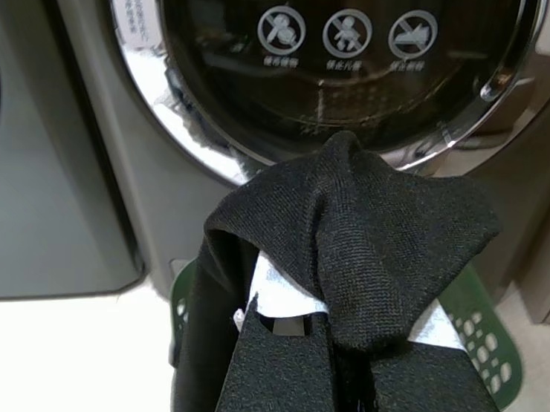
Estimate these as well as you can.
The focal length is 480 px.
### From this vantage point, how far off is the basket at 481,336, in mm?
That's 594 mm.

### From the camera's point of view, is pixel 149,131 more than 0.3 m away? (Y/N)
Y

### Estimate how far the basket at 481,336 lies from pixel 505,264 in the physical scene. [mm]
It comes to 255 mm.

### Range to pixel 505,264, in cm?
Pixel 505,264 sits about 80.3 cm away.

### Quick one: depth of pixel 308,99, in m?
Estimated at 0.594 m.

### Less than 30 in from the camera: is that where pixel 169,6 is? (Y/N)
Y

